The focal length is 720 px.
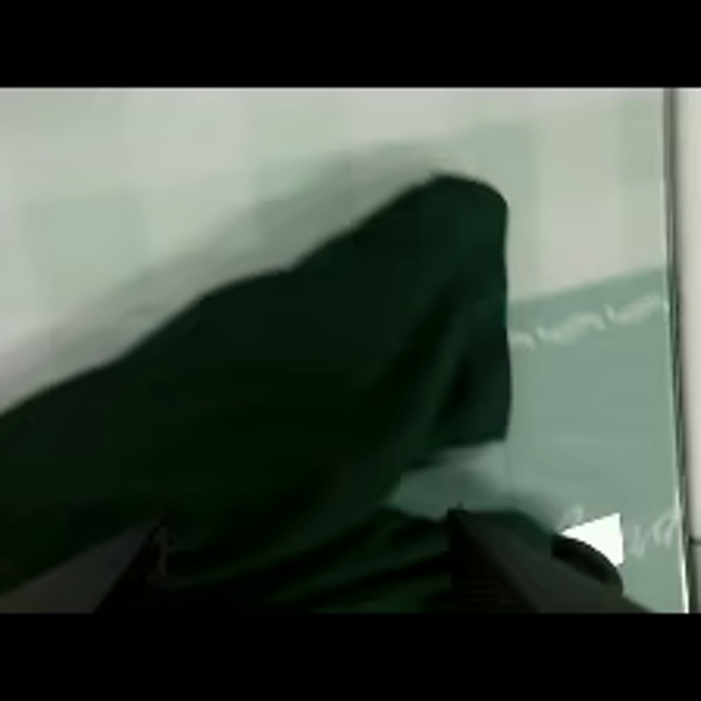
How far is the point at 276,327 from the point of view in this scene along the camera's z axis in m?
0.267

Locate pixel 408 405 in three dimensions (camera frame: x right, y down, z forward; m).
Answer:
(0.040, 0.006, 0.277)

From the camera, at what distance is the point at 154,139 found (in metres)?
0.263

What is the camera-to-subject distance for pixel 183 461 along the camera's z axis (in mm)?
263

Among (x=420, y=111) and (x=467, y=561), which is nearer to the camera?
(x=467, y=561)

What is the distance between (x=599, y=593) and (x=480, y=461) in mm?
185

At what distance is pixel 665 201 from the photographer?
1.080 feet

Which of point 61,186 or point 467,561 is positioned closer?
point 467,561

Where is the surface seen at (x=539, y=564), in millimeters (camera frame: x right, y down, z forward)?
(51, 38, 155)

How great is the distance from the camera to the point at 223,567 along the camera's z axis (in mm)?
264

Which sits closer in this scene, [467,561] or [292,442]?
[467,561]

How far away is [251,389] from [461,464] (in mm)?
112

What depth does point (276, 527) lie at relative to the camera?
0.267 metres

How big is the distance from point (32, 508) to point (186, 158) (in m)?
0.139

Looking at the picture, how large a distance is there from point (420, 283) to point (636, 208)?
0.407 ft

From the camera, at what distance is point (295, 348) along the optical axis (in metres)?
0.268

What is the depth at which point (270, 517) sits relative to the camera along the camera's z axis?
0.268 m

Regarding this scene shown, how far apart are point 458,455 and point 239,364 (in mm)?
117

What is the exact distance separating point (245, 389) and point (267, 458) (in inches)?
1.07

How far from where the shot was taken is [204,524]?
265 millimetres

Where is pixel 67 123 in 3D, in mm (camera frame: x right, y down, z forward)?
(-83, -93, 252)
